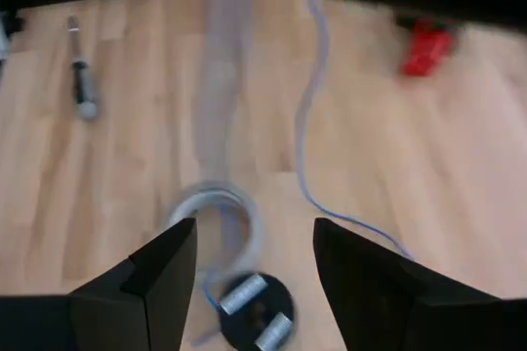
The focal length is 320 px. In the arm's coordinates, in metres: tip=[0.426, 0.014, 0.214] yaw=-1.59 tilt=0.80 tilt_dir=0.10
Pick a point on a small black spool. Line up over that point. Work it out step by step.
Small black spool: at (244, 325)
Where the gripper would land: (265, 288)
Error right in the picture ≈ -0.020 m
Error up in the picture ≈ -0.032 m
Picture right, in the arm's axes = (cos(yaw), sin(yaw)) = (cos(-1.59), sin(-1.59)) = (-0.019, -1.000)
Picture up, in the arm's axes = (-sin(yaw), cos(yaw)) = (1.000, -0.019)
Move = error right * picture right + error up * picture up = -0.020 * (-0.019, -1.000) + (-0.032) * (1.000, -0.019) = (-0.032, 0.021) m
Goal = tip + move = (0.426, 0.014) + (-0.032, 0.021) = (0.394, 0.035) m
Distance to move = sqrt((-0.032)^2 + 0.021^2) = 0.038 m
Already lined up (within 0.02 m)? 0.038 >= 0.02, so no
